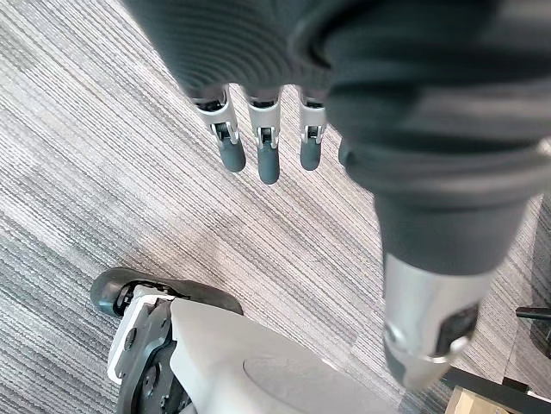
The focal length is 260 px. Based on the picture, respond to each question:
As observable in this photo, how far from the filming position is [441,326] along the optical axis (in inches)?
2.45

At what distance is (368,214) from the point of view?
499mm

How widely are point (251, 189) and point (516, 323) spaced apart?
665 millimetres

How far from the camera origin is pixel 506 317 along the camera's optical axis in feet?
1.884

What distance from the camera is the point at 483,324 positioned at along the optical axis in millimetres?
547

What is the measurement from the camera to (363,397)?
0.320 feet

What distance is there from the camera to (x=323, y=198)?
0.469 meters

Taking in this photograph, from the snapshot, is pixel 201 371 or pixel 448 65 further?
pixel 201 371

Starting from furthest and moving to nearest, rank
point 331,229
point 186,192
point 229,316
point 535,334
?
point 535,334 > point 331,229 > point 186,192 > point 229,316

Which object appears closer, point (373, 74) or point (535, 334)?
point (373, 74)

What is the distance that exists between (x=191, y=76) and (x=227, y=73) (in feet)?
0.040

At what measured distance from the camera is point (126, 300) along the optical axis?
1.049ft

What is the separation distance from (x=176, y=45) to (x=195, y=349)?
3.90 inches

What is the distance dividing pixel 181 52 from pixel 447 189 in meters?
0.073

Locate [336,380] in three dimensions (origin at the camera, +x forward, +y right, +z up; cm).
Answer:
(9.8, 2.0, -6.3)

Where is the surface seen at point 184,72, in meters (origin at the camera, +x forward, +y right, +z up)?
(0.079, -0.030, 0.043)

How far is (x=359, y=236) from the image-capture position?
486mm

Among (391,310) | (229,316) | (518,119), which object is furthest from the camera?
(229,316)

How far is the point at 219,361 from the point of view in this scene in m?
0.090

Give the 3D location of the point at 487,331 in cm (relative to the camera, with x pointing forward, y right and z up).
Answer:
(54.8, 43.2, -25.0)

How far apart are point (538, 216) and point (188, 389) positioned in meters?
0.905

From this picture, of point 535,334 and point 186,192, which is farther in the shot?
point 535,334

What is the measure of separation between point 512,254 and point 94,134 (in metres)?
0.867
